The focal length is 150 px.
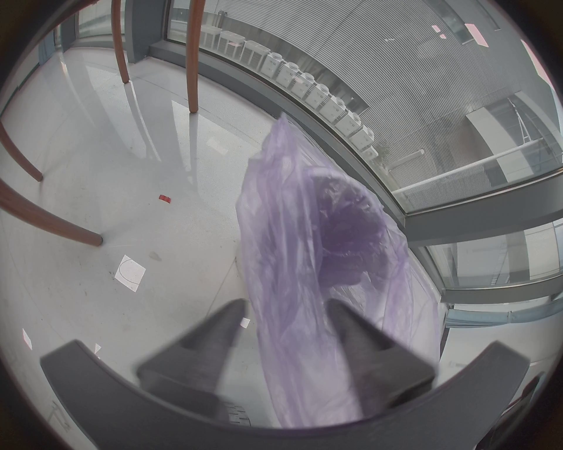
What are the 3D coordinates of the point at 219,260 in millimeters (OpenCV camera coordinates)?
(-140, 80, 324)

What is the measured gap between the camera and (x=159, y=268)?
0.868 feet

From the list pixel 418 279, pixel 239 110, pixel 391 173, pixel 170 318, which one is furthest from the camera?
pixel 418 279

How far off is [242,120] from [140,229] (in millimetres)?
413

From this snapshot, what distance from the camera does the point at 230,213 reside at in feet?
1.158

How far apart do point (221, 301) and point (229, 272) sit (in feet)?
0.233

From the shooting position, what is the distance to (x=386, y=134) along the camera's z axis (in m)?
0.504

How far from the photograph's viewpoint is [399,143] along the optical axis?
51.7cm

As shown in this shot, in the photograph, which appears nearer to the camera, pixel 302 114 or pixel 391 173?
pixel 302 114

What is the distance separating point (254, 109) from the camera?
17.03 inches

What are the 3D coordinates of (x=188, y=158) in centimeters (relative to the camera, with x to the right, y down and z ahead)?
(-23.1, -16.7, 32.6)

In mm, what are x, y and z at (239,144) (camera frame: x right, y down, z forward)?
(-118, -226, 391)

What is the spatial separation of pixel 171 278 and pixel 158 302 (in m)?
0.063

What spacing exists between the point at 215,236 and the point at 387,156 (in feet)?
2.412

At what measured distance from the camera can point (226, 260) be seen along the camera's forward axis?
1.086 ft

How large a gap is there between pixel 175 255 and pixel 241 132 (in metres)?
0.374

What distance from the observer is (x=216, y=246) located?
32.8cm

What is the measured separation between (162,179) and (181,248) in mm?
169

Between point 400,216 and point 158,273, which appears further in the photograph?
point 400,216

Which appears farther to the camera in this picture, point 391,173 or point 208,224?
point 391,173

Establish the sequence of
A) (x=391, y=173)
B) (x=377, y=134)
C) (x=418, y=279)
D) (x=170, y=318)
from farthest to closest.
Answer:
(x=418, y=279) > (x=391, y=173) > (x=377, y=134) > (x=170, y=318)

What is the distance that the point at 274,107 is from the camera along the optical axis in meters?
0.428

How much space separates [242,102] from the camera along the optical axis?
0.417 metres
